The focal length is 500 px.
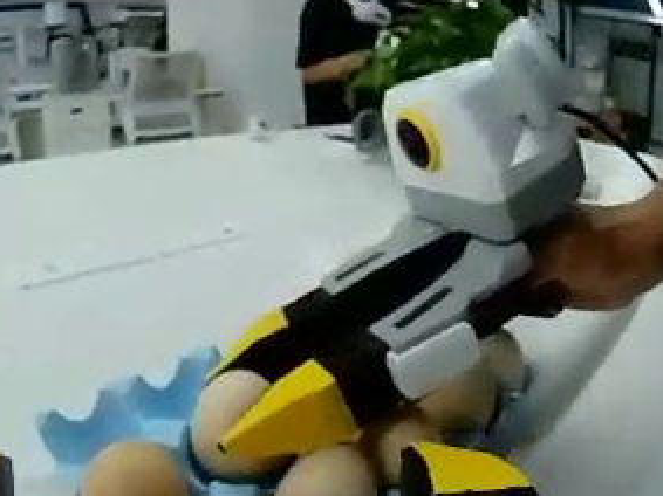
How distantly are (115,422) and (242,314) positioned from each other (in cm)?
16.8

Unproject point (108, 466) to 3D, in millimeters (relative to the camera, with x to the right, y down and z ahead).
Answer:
(-74, 79, 151)

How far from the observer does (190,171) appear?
0.818m

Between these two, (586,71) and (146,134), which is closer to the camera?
(146,134)

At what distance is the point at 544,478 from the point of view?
9.01 inches

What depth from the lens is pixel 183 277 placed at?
42.6cm

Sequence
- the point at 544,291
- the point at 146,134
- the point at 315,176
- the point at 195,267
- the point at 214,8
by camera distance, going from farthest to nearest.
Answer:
1. the point at 214,8
2. the point at 146,134
3. the point at 315,176
4. the point at 195,267
5. the point at 544,291

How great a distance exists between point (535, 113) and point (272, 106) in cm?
334.5

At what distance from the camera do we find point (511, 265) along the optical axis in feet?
0.585

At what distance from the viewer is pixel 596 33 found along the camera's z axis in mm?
5648

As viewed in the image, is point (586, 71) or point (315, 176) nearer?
point (315, 176)

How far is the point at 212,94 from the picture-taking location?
302.1 centimetres

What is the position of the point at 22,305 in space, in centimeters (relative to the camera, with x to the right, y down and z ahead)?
(-24.6, 5.0, 34.4)

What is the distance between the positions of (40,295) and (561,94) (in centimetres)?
39.5

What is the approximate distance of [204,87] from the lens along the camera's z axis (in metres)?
3.248

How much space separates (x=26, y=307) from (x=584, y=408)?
1.372ft

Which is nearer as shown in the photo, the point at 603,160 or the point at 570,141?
the point at 570,141

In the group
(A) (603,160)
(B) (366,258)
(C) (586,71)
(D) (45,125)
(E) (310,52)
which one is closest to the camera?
(B) (366,258)

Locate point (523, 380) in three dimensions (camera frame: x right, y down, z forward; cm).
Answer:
(11.2, 7.3, 26.2)

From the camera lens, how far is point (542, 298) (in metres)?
0.212

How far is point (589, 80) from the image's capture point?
232.48 inches

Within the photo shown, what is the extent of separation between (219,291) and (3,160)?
2291 mm

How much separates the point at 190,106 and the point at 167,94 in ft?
0.529
